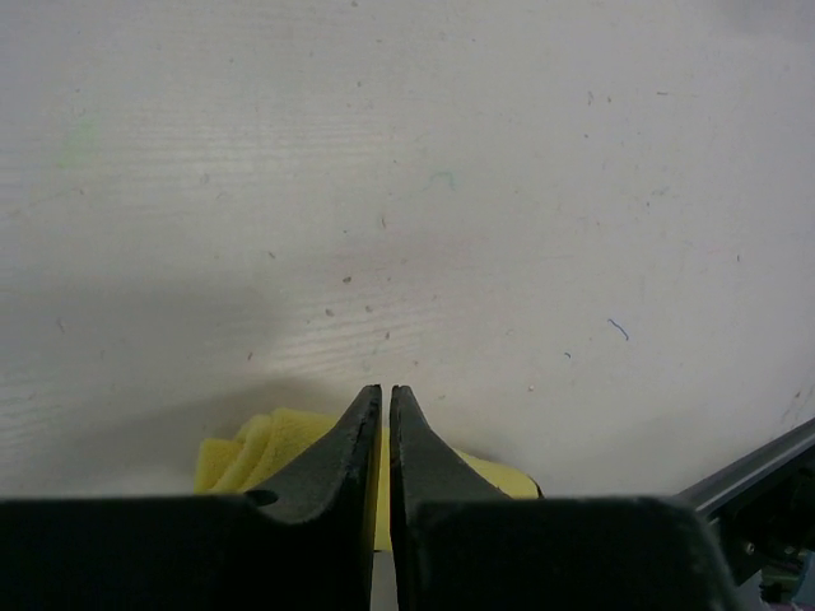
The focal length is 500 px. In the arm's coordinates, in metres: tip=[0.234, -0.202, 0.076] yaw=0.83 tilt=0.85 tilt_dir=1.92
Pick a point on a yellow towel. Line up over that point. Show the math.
Yellow towel: at (273, 439)
Going straight down, the gripper lands at: (317, 352)
Offset right in the picture ~ -0.027 m
Offset up in the picture ~ -0.021 m
Picture right, in the arm's axes = (cos(yaw), sin(yaw)) = (cos(0.83), sin(0.83)) = (0.675, 0.738)
Picture up, in the arm's axes = (-sin(yaw), cos(yaw)) = (-0.738, 0.675)
Move = offset right * picture right + offset up * picture up = -0.027 * (0.675, 0.738) + (-0.021) * (-0.738, 0.675) = (-0.003, -0.034) m
Target = tip + move = (0.234, -0.202) + (-0.003, -0.034) = (0.231, -0.236) m
Length of the move = sqrt((-0.003)**2 + (-0.034)**2) = 0.034 m
Lined up already (within 0.02 m)? 0.034 >= 0.02, so no
